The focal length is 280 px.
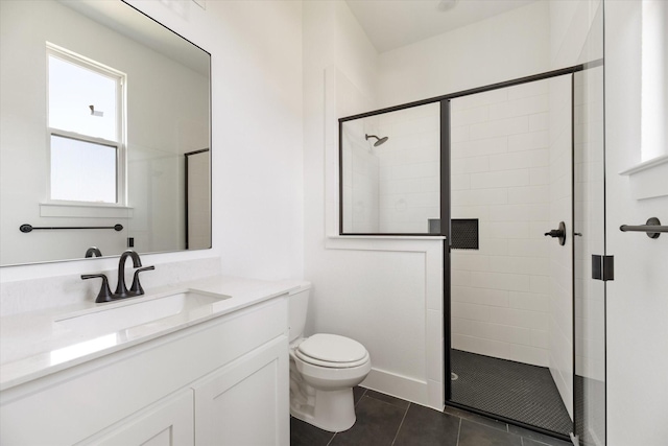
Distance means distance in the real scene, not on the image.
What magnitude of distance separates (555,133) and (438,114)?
844mm

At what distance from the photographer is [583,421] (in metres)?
1.32

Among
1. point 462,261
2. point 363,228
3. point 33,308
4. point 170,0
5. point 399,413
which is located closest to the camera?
point 33,308

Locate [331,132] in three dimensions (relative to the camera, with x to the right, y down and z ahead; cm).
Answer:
(-2, -69, 215)

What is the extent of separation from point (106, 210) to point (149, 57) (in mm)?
719

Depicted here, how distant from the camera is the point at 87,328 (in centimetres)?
91

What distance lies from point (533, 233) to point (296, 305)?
1.91 meters

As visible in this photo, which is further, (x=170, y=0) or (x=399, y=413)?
(x=399, y=413)

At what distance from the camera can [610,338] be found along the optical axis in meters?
1.07

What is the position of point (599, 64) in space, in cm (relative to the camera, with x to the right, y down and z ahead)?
(104, -62, 111)

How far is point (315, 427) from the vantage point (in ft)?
5.17

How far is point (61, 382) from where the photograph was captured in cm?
57

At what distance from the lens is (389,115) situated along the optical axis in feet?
6.75

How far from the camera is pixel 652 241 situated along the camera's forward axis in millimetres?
823

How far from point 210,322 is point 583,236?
1.60 m

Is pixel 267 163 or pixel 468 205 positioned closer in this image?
pixel 267 163

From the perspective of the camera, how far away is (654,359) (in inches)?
31.7

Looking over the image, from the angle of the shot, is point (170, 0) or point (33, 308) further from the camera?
point (170, 0)

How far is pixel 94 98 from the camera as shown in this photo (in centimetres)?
110

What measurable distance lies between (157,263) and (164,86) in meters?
0.83

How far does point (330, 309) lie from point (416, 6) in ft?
8.33

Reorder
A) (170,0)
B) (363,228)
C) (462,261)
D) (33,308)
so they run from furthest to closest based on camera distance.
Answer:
(462,261) → (363,228) → (170,0) → (33,308)

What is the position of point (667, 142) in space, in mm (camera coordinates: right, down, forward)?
(932, -225, 792)
